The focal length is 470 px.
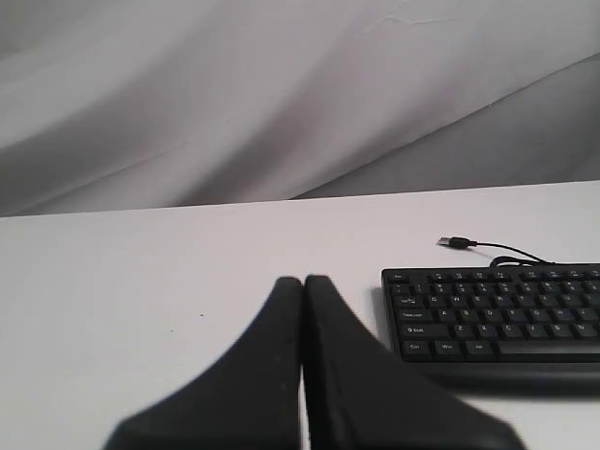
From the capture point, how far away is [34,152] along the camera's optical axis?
2.401 ft

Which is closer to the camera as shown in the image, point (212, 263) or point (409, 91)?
point (212, 263)

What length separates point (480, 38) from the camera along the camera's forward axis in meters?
0.60

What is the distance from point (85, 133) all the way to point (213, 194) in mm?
209

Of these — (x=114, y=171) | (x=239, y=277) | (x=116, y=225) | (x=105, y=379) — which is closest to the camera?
(x=105, y=379)

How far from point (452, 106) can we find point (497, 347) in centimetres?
43.2

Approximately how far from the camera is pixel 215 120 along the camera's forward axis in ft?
2.25

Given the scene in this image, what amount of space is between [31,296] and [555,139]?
0.70 m

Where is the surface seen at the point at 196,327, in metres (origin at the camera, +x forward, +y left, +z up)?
(0.429, 0.093, -0.092)

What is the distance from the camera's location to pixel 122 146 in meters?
0.72

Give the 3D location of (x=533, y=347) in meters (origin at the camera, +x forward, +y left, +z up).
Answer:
(0.314, -0.151, -0.079)

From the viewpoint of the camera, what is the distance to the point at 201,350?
0.41 meters

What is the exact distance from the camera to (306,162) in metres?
0.73

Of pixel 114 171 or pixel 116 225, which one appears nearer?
pixel 116 225

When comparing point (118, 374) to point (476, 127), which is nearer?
point (118, 374)

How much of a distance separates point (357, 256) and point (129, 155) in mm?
428

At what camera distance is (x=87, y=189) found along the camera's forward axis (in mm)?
772

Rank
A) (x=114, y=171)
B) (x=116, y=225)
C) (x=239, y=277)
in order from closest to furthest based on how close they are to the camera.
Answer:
(x=239, y=277), (x=116, y=225), (x=114, y=171)

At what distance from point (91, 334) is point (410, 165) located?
0.50 meters

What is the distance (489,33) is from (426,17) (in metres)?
0.08

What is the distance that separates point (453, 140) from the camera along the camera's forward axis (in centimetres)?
69.8

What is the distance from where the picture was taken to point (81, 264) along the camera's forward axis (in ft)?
1.77

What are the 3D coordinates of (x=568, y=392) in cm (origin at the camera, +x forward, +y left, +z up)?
(30.1, -16.7, -10.4)
